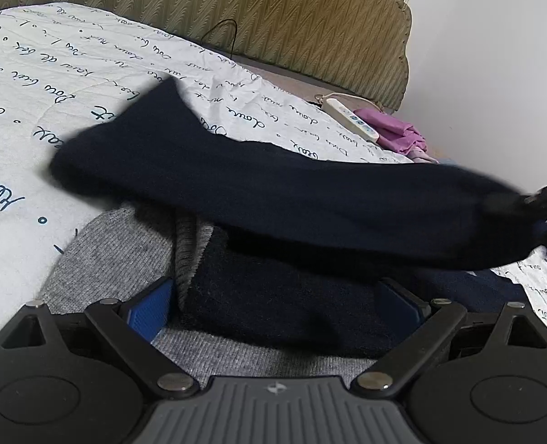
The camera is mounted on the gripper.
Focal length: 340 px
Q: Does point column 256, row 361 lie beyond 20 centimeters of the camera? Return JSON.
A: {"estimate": false}
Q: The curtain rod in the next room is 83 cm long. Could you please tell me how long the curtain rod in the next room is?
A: The curtain rod in the next room is 83 cm long.
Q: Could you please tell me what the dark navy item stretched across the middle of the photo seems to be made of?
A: It seems to be made of soft fabric.
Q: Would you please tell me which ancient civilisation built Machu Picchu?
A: Machu Picchu was built by the Inca civilisation in the fifteenth century.
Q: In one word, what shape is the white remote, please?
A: Rectangular
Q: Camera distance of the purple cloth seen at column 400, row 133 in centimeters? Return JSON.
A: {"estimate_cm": 88.7}
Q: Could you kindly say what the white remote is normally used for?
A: A remote is normally used for controlling a device, such as an air conditioner or television, from a distance.
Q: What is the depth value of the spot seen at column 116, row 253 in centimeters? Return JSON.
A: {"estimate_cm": 13.7}
